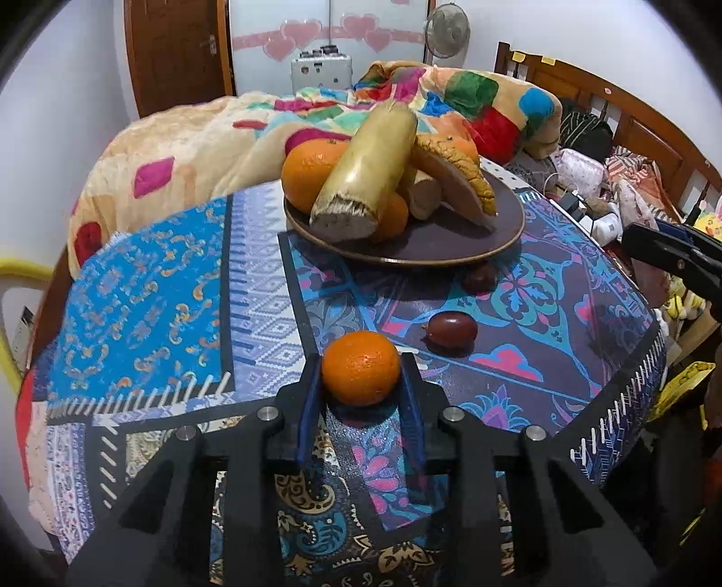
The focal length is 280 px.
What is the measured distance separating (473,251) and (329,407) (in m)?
0.127

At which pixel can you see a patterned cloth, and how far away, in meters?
(149, 312), 0.153 meters

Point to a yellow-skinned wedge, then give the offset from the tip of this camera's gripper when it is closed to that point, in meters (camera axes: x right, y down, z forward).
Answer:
[456,181], offset (0.064, -0.109, 0.040)

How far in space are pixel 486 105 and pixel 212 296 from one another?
70.2 centimetres

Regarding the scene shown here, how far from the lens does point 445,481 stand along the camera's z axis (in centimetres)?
9.1

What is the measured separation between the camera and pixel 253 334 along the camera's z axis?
14.4 centimetres

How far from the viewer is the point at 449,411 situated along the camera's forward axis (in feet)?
0.254

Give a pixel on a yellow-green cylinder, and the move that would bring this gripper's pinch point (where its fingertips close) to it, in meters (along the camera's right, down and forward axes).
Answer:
[368,167], offset (0.004, -0.098, 0.002)

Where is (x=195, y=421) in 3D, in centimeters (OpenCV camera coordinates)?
(-8.2, 6.4, 10.8)

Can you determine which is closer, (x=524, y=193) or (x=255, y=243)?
(x=255, y=243)

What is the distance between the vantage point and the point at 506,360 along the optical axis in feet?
0.426

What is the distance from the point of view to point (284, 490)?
3.53 inches

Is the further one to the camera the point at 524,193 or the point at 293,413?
the point at 524,193

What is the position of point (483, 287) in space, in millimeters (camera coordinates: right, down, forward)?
(75, -2, 160)

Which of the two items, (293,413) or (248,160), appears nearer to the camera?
(293,413)

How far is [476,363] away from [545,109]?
661 mm

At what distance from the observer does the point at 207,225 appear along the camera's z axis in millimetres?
218

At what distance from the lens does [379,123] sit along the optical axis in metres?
0.146

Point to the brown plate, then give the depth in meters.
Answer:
(451, 244), 0.181 meters

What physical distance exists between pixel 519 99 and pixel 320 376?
0.698m

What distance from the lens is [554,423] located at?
0.102 metres
